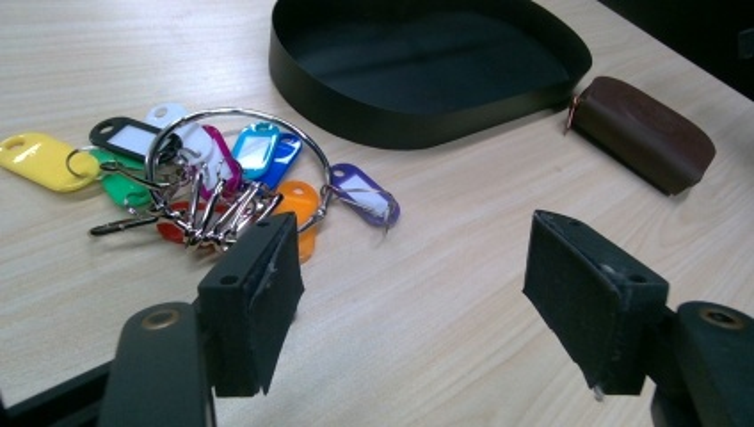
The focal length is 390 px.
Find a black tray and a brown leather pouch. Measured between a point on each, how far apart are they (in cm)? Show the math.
Black tray: at (404, 73), depth ≈ 29.5 cm
Brown leather pouch: at (632, 127), depth ≈ 28.4 cm
Difference in the image plane ≈ 17.3 cm
Depth difference = 29.5 - 28.4 = 1.1 cm
Straight-line distance = sqrt(difference in the image plane^2 + depth difference^2) = sqrt(17.3^2 + 1.1^2) = 17.3 cm
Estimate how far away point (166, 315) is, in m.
0.067
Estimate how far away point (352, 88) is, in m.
0.267
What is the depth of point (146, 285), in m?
0.152
